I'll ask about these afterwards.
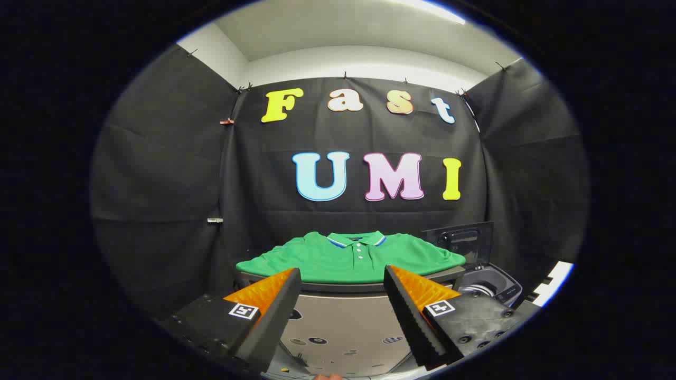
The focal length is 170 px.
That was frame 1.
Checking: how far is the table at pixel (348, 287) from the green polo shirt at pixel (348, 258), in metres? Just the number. 0.095
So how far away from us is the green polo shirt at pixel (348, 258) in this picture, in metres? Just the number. 0.308
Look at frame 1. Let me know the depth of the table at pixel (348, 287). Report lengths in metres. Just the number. 0.214
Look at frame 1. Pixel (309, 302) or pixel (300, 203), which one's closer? pixel (309, 302)
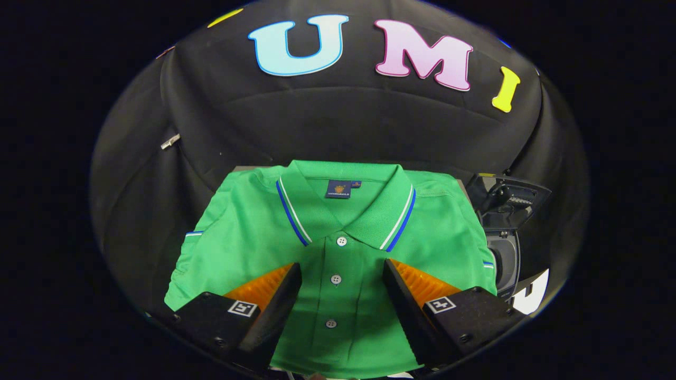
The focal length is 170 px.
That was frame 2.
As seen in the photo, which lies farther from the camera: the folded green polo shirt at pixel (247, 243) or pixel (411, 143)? pixel (411, 143)
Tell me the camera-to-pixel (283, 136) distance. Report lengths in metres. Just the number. 0.635
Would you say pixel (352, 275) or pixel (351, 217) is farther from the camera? pixel (351, 217)
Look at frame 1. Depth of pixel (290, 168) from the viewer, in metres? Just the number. 0.928
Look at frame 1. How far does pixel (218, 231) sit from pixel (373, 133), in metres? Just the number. 1.143
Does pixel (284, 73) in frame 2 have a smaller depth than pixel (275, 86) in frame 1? yes
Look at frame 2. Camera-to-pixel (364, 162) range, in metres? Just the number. 0.753
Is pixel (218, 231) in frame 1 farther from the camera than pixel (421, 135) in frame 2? yes
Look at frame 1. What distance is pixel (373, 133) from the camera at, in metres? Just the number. 0.955
